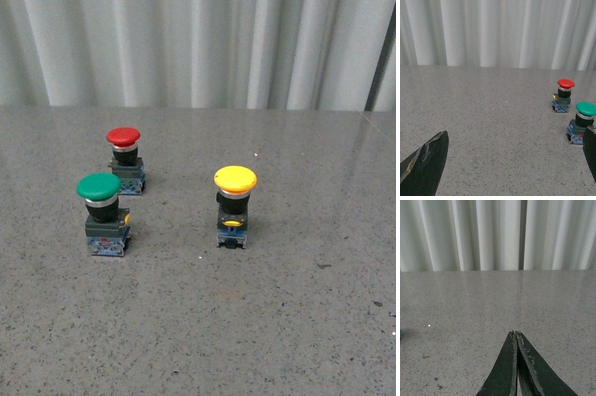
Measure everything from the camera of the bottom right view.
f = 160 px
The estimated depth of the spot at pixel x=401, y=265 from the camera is 26.8 inches.
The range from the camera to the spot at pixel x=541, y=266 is 27.2 inches.
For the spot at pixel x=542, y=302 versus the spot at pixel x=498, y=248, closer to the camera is the spot at pixel x=542, y=302.
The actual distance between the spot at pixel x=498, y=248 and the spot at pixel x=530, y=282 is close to 8.4 inches.
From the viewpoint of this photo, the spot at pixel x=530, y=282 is 21.9 inches away.
